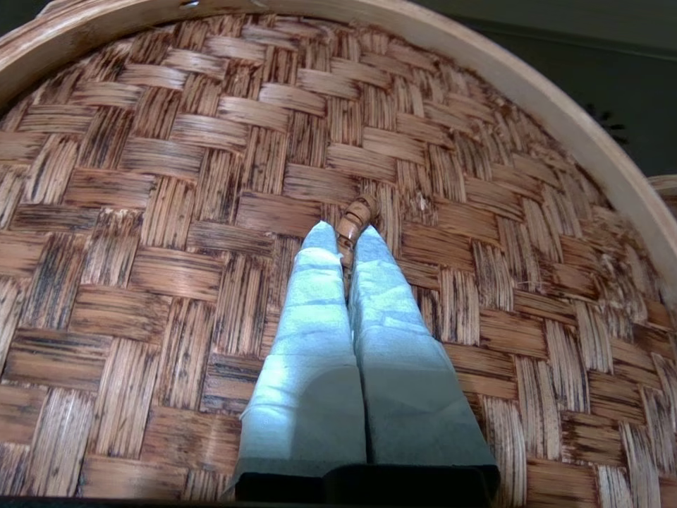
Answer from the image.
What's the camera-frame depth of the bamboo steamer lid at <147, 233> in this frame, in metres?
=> 0.131 metres
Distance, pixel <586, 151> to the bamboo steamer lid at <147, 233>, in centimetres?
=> 15.9 centimetres
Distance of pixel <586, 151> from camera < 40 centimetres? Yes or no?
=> Yes
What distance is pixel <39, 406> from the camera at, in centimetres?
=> 11.1 centimetres
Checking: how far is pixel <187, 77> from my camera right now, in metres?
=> 0.164 metres
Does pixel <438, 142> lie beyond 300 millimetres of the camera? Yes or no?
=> No
